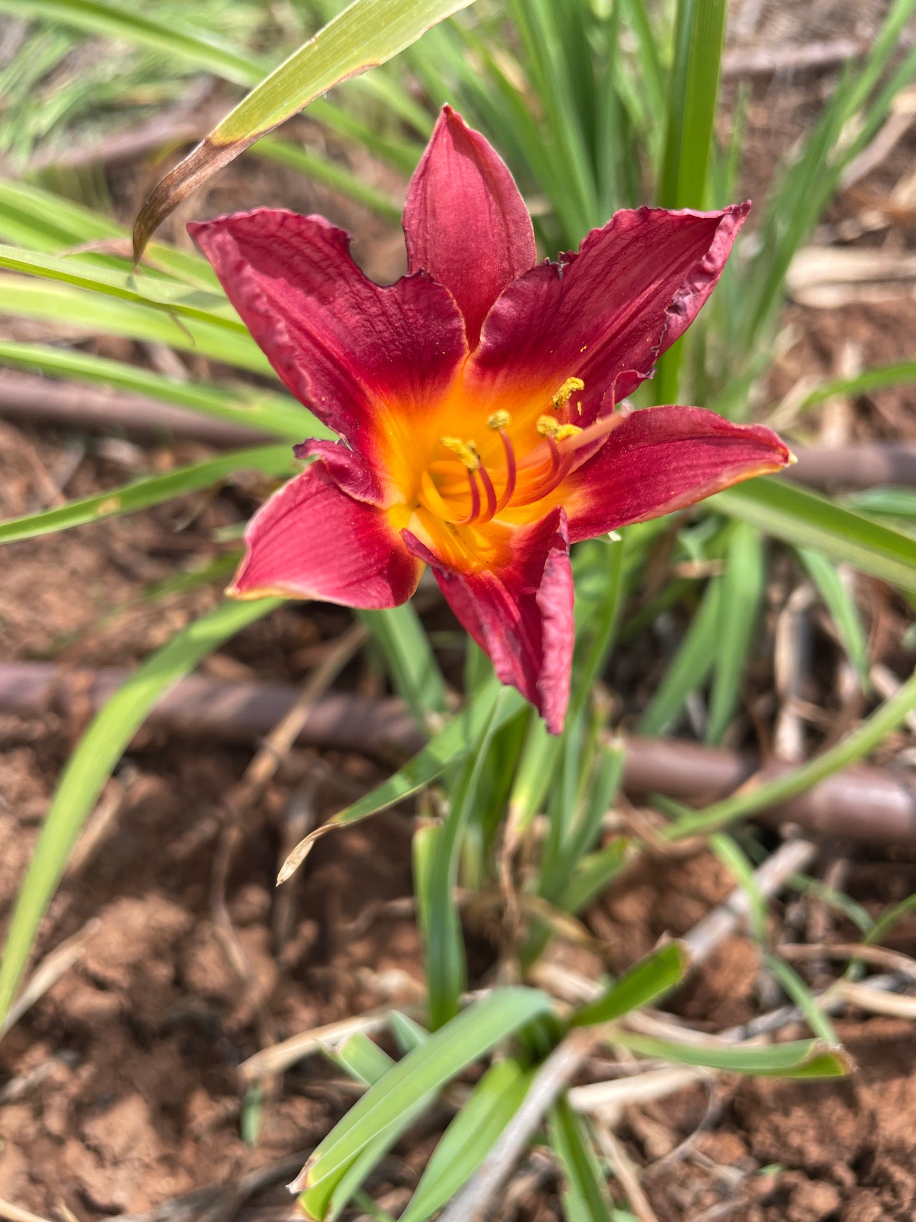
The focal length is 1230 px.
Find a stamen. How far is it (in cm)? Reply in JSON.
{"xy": [508, 468], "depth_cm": 21.2}
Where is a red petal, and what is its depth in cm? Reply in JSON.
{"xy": [606, 304], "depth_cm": 20.7}
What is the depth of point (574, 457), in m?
0.207
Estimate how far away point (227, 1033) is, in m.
0.292
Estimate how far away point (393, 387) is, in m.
0.214
